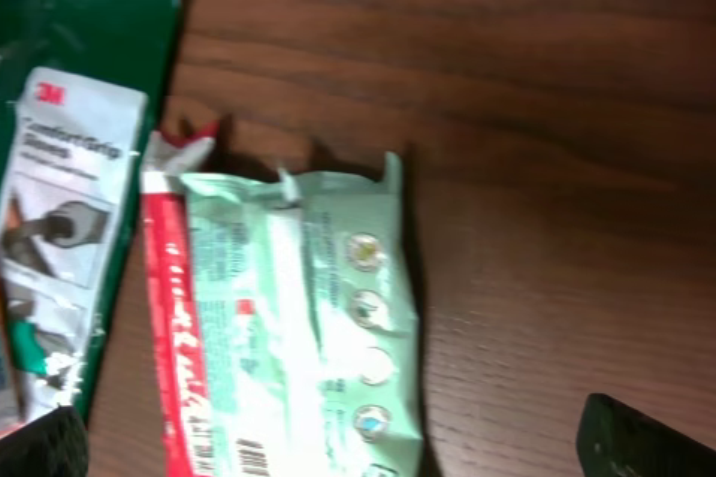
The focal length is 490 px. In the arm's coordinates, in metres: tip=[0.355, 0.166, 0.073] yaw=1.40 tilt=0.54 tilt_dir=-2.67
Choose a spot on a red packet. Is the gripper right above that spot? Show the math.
Red packet: pixel (175, 156)
Spot straight below the gripper: (390, 376)
Error right in the picture: about -0.079 m
Error up in the picture: about 0.075 m
Picture right, in the arm's axes = (cos(yaw), sin(yaw)) = (cos(1.40), sin(1.40)) = (0.170, 0.985)
Picture up, in the arm's axes = (-sin(yaw), cos(yaw)) = (-0.985, 0.170)
Move = error right * picture right + error up * picture up = -0.079 * (0.170, 0.985) + 0.075 * (-0.985, 0.170) = (-0.087, -0.065) m
Goal = tip + move = (0.355, 0.166) + (-0.087, -0.065) = (0.268, 0.101) m
Length of the move = sqrt((-0.087)^2 + (-0.065)^2) = 0.109 m
Lined up (within 0.02 m)? 0.109 >= 0.02, so no
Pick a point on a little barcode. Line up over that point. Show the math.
Little barcode: pixel (253, 456)
Spot straight below the gripper: (390, 376)
Error right in the picture: about -0.047 m
Error up in the picture: about -0.032 m
Picture right, in the arm's axes = (cos(yaw), sin(yaw)) = (cos(1.40), sin(1.40)) = (0.170, 0.985)
Picture up, in the arm's axes = (-sin(yaw), cos(yaw)) = (-0.985, 0.170)
Move = error right * picture right + error up * picture up = -0.047 * (0.170, 0.985) + (-0.032) * (-0.985, 0.170) = (0.024, -0.052) m
Goal = tip + move = (0.355, 0.166) + (0.024, -0.052) = (0.379, 0.114) m
Length of the move = sqrt(0.024^2 + (-0.052)^2) = 0.057 m
Lined up already (within 0.02 m)? 0.057 >= 0.02, so no
